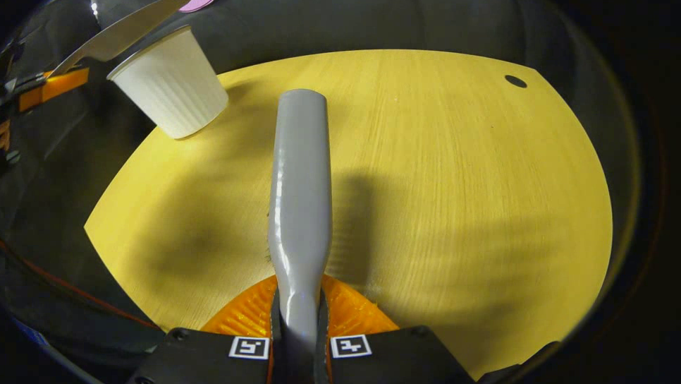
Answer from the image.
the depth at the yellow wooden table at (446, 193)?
That's 19.8 cm.
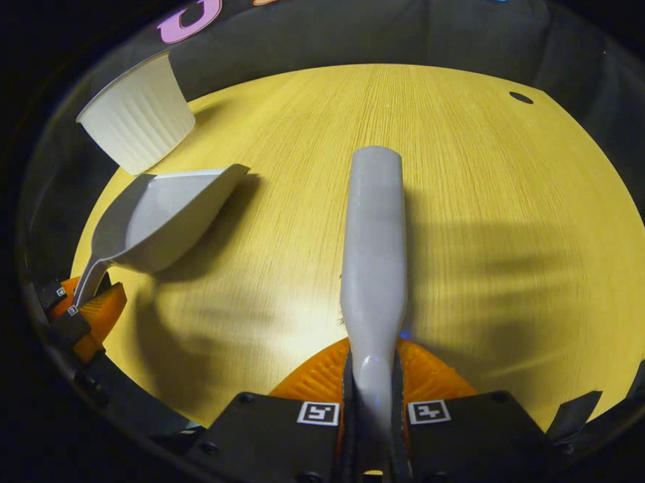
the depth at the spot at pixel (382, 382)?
That's 8.8 cm.
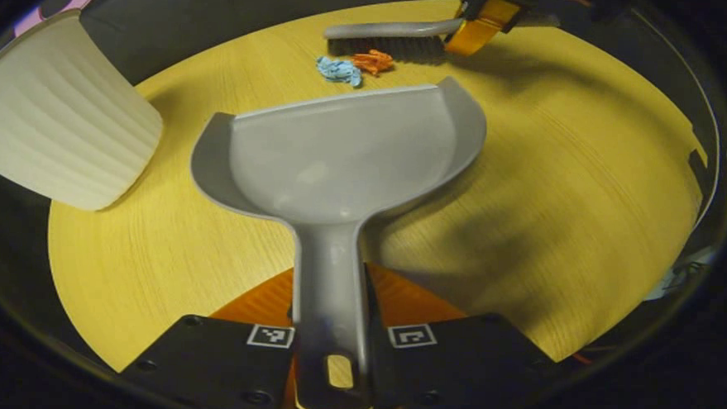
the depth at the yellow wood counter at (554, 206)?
That's 17.4 cm.
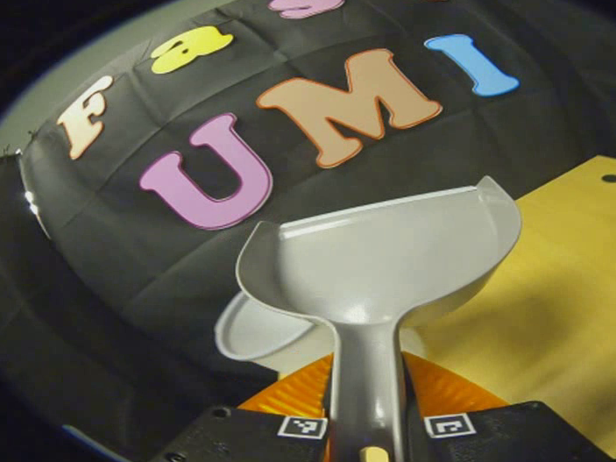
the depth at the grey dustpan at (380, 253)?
That's 19.1 cm.
